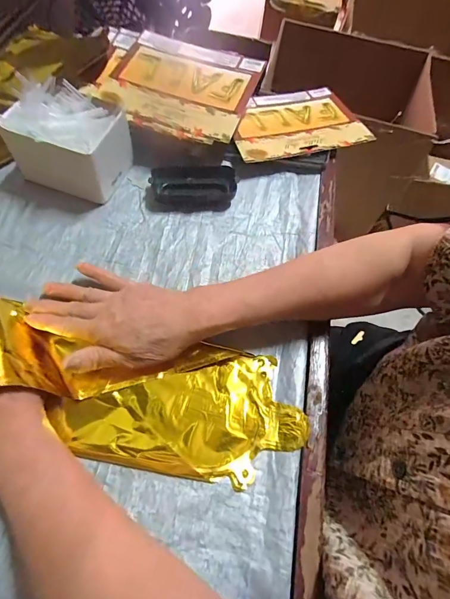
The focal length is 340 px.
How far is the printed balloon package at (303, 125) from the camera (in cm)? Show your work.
Edges: (234, 143), (365, 126)
Actual span ≈ 19.7 cm
Span in pixels = sqrt((365 - 234)^2 + (143 - 126)^2) = 132 px
Depth = focal length * actual span / span in pixels = 340 * 19.7 / 132 = 50.7 cm
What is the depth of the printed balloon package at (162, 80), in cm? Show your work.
Edges: (81, 89), (235, 131)
Actual span ≈ 21.8 cm
Span in pixels = sqrt((235 - 81)^2 + (131 - 89)^2) = 160 px
Depth = focal length * actual span / span in pixels = 340 * 21.8 / 160 = 46.3 cm
